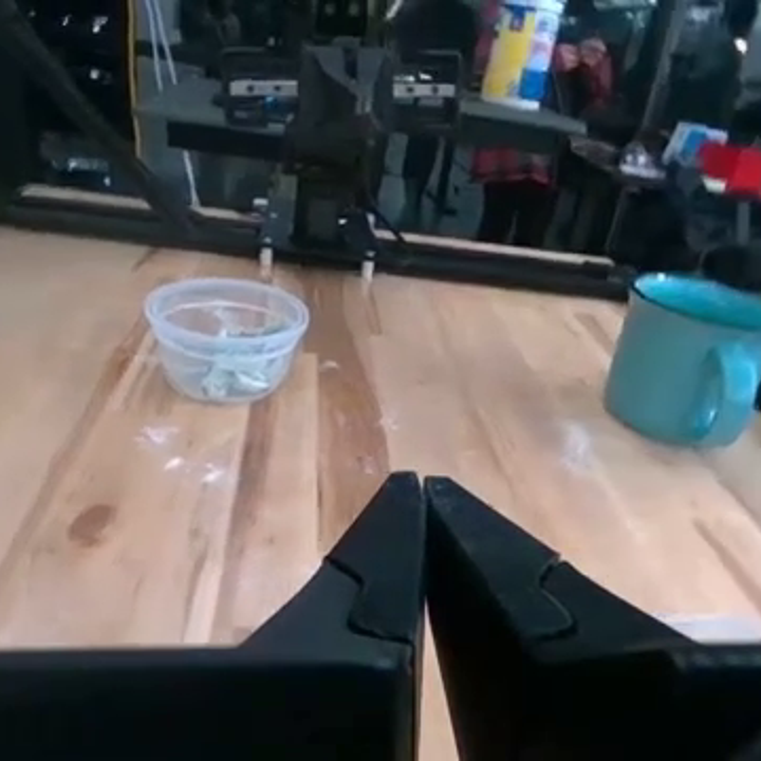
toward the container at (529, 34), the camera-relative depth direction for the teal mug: farther
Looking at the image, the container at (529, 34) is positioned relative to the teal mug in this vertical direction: up.
